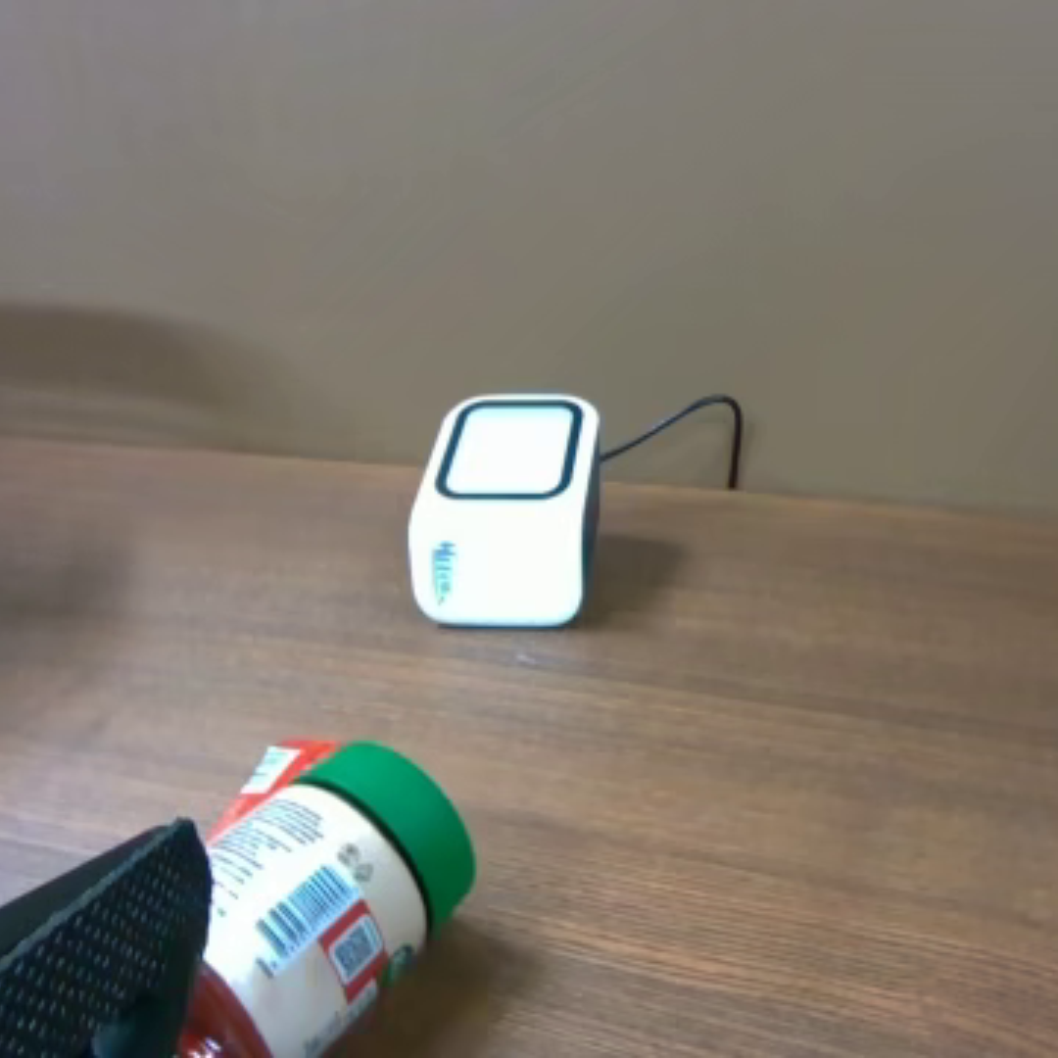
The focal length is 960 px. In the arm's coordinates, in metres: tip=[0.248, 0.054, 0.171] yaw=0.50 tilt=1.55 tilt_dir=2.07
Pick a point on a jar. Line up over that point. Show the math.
Jar: at (345, 856)
Going straight down, the gripper lands: below the picture
Offset right in the picture ≈ -0.094 m
Offset up in the picture ≈ 0.130 m
Picture right, in the arm's axes = (cos(yaw), sin(yaw)) = (cos(0.50), sin(0.50)) = (0.878, 0.479)
Picture up, in the arm's axes = (-sin(yaw), cos(yaw)) = (-0.479, 0.878)
Move = offset right × picture right + offset up × picture up = -0.094 × (0.878, 0.479) + 0.130 × (-0.479, 0.878) = (-0.145, 0.069) m
New position = tip + move = (0.248, 0.054) + (-0.145, 0.069) = (0.103, 0.123) m
Distance to move = √((-0.145)² + 0.069²) = 0.161 m
Lined up to begin with (within 0.02 m)? 0.161 ≥ 0.02, so no
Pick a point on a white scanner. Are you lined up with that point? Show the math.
White scanner: at (504, 524)
Going straight down, the gripper lands: below the picture
Offset right in the picture ≈ -0.086 m
Offset up in the picture ≈ 0.359 m
Picture right, in the arm's axes = (cos(yaw), sin(yaw)) = (cos(0.50), sin(0.50)) = (0.878, 0.479)
Picture up, in the arm's axes = (-sin(yaw), cos(yaw)) = (-0.479, 0.878)
Move = offset right × picture right + offset up × picture up = -0.086 × (0.878, 0.479) + 0.359 × (-0.479, 0.878) = (-0.247, 0.274) m
New position = tip + move = (0.248, 0.054) + (-0.247, 0.274) = (0.001, 0.328) m
Distance to move = √((-0.247)² + 0.274²) = 0.369 m
Lined up (within 0.02 m)? 0.369 ≥ 0.02, so no
